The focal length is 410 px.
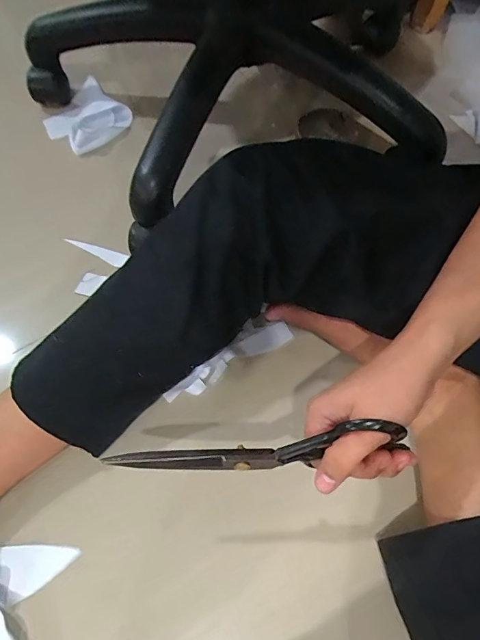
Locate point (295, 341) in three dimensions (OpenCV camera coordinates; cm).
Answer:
(6.4, 2.5, 47.0)

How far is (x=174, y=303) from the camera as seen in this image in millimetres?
376

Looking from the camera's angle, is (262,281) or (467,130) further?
(467,130)

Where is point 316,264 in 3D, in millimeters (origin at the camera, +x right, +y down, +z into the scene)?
(71, -51, 379)

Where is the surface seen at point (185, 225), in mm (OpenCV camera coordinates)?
(-50, -86, 379)

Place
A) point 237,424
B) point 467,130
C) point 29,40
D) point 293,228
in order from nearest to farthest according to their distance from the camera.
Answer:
point 293,228
point 237,424
point 29,40
point 467,130

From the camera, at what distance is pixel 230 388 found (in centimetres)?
44.7

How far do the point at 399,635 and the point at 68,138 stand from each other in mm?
693

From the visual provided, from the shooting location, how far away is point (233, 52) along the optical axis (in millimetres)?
503

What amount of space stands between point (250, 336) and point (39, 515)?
0.27 metres

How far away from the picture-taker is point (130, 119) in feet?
2.04

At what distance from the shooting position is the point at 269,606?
1.207 feet

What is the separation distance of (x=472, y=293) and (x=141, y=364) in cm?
28.2

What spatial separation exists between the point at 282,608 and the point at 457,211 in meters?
0.38

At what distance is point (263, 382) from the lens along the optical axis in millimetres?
452

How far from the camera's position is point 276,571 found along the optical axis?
1.241 feet

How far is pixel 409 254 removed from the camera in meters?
0.37

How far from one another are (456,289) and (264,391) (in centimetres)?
22.1

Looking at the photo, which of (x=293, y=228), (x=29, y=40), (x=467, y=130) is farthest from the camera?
(x=467, y=130)

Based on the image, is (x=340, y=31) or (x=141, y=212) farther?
(x=340, y=31)

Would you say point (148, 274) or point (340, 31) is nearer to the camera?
point (148, 274)

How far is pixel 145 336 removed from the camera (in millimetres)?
385

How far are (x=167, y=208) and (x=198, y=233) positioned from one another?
126 mm
